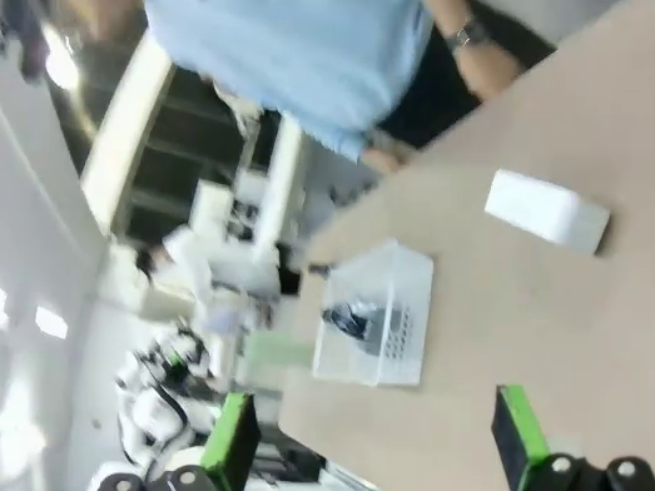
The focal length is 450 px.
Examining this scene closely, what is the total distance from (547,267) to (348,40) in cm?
50.8

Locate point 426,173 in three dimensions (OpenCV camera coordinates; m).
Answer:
(0.178, -0.131, 0.801)

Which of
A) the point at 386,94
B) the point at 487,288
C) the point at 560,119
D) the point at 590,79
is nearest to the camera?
the point at 590,79

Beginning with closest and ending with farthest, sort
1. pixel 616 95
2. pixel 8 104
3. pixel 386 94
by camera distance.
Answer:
pixel 616 95 < pixel 386 94 < pixel 8 104

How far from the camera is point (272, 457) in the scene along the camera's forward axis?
2.68m

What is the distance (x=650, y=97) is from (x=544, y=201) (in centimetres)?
16.6

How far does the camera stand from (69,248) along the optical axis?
3873mm

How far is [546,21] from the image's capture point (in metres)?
1.74

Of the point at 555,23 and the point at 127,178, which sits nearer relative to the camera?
the point at 555,23

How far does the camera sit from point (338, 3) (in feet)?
2.21

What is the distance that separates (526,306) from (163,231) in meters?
5.18

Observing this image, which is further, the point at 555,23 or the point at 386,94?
the point at 555,23

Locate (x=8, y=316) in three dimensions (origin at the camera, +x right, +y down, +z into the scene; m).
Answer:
(-2.339, 0.492, 2.706)

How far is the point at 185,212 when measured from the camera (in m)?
5.23

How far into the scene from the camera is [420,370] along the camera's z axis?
2.117 feet

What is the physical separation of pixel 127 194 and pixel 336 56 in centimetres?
492.4

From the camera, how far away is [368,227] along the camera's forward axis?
0.99m

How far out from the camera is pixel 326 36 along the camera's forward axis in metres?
0.72

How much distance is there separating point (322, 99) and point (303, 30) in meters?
0.16

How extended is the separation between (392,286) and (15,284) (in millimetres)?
3227

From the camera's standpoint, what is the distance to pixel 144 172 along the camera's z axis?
5094mm

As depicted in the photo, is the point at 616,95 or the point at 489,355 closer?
the point at 616,95

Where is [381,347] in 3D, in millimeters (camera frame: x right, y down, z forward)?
(82, 156, 677)
